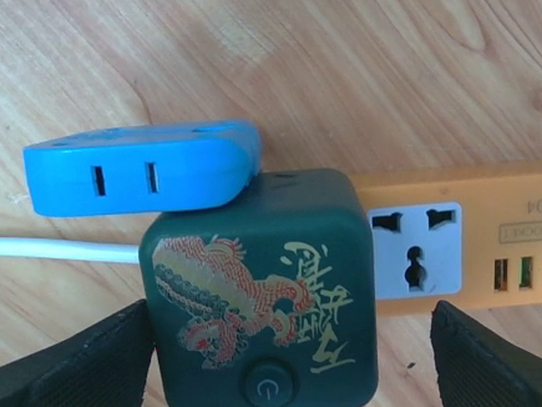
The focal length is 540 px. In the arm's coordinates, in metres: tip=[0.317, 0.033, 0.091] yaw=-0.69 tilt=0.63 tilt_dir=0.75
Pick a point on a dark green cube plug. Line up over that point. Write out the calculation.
Dark green cube plug: at (257, 266)
Spot straight below the gripper: (291, 312)
Gap right in the picture ~ -0.009 m
Gap up in the picture ~ 0.019 m
Picture right, in the arm's axes = (cos(yaw), sin(yaw)) = (cos(-0.69), sin(-0.69)) = (0.771, -0.637)
Picture up, in the arm's axes = (-sin(yaw), cos(yaw)) = (0.637, 0.771)
Move = gap right * picture right + gap up * picture up = -0.009 * (0.771, -0.637) + 0.019 * (0.637, 0.771) = (0.005, 0.020) m
Target = tip + move = (0.317, 0.033) + (0.005, 0.020) = (0.322, 0.053) m
Length of the move = sqrt(0.005**2 + 0.020**2) = 0.021 m
Lined up to begin with (within 0.02 m)? 0.021 >= 0.02, so no
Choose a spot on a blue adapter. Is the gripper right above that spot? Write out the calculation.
Blue adapter: at (172, 166)
Spot straight below the gripper: (291, 312)
Gap right in the picture ~ -0.028 m
Gap up in the picture ~ 0.042 m
Picture right, in the arm's axes = (cos(yaw), sin(yaw)) = (cos(-0.69), sin(-0.69)) = (0.771, -0.637)
Picture up, in the arm's axes = (-sin(yaw), cos(yaw)) = (0.637, 0.771)
Move = gap right * picture right + gap up * picture up = -0.028 * (0.771, -0.637) + 0.042 * (0.637, 0.771) = (0.005, 0.050) m
Target = tip + move = (0.317, 0.033) + (0.005, 0.050) = (0.322, 0.083) m
Length of the move = sqrt(0.005**2 + 0.050**2) = 0.050 m
Lined up (within 0.02 m)? 0.050 >= 0.02, so no
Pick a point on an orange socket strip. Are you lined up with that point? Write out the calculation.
Orange socket strip: at (528, 216)
Spot straight below the gripper: (291, 312)
Gap right in the picture ~ 0.088 m
Gap up in the picture ~ 0.017 m
Picture right, in the arm's axes = (cos(yaw), sin(yaw)) = (cos(-0.69), sin(-0.69)) = (0.771, -0.637)
Picture up, in the arm's axes = (-sin(yaw), cos(yaw)) = (0.637, 0.771)
Move = gap right * picture right + gap up * picture up = 0.088 * (0.771, -0.637) + 0.017 * (0.637, 0.771) = (0.079, -0.043) m
Target = tip + move = (0.317, 0.033) + (0.079, -0.043) = (0.396, -0.010) m
Length of the move = sqrt(0.079**2 + (-0.043)**2) = 0.090 m
Lined up (within 0.02 m)? 0.090 >= 0.02, so no
